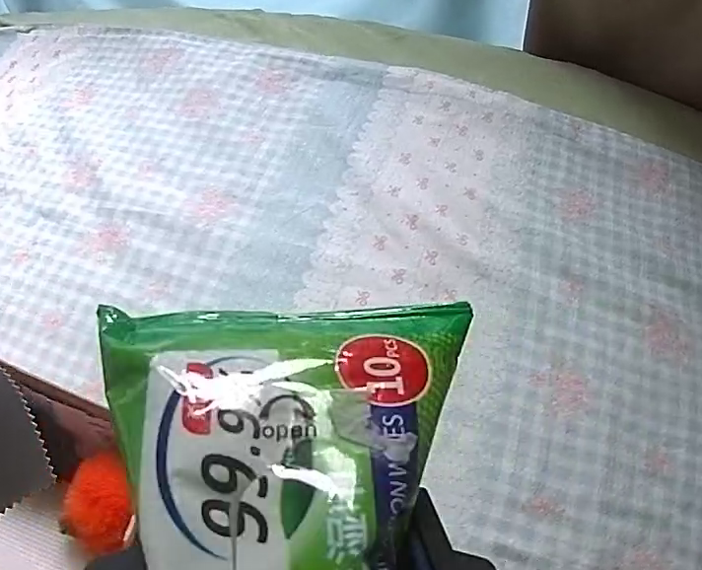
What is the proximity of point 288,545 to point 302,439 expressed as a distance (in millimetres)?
18

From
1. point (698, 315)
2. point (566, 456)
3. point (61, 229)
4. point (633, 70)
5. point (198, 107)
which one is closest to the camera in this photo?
point (566, 456)

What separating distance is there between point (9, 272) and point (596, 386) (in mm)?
545

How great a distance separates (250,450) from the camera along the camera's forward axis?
9.3 cm

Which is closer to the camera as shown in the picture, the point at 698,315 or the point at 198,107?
the point at 698,315

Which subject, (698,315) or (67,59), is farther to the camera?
(67,59)

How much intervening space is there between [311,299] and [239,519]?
42.1 centimetres

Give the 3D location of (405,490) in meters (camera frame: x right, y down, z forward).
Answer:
(0.009, 0.033, 0.095)

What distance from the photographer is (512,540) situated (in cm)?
38.5

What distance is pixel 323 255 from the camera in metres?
0.533

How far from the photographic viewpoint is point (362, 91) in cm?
67.1

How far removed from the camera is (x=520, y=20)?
901 millimetres

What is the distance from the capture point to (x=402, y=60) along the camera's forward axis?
717mm

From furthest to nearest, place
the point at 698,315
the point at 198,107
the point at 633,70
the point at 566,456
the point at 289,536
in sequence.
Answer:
1. the point at 633,70
2. the point at 198,107
3. the point at 698,315
4. the point at 566,456
5. the point at 289,536

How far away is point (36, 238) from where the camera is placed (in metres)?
0.552

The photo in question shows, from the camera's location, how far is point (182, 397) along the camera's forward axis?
3.83 inches

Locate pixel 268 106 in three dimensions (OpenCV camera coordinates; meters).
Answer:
(-0.089, -0.201, 0.657)

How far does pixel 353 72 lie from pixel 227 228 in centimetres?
27.2

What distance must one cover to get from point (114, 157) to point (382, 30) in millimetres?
392

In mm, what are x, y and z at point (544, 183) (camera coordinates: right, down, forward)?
(196, -105, 587)

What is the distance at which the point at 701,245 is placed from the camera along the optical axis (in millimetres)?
546

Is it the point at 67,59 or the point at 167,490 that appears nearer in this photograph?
the point at 167,490

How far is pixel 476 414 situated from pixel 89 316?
1.107 feet
